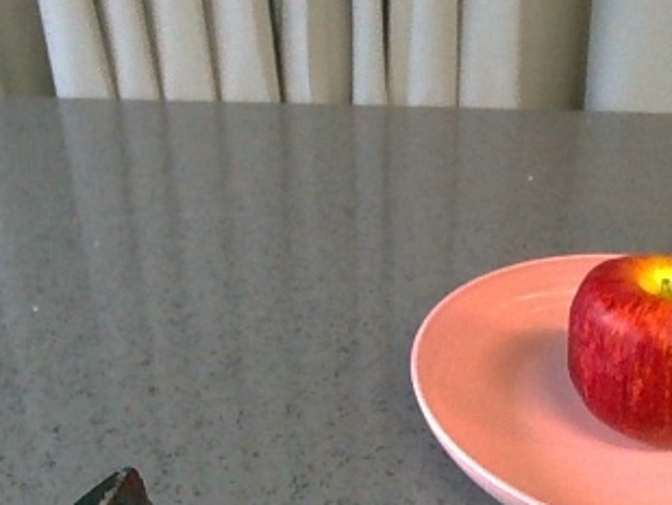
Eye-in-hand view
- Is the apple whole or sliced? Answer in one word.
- Whole
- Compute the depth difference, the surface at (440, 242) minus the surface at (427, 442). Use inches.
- Around 6.4 inches.
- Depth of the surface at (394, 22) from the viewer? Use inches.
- Around 27.5 inches.
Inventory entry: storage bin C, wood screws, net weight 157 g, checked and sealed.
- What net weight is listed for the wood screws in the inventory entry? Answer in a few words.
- 157 g
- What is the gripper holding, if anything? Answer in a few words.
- Nothing that can be seen
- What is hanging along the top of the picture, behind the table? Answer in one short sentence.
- It is a pale, pleated curtain.
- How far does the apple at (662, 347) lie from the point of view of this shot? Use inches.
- Around 11.6 inches.
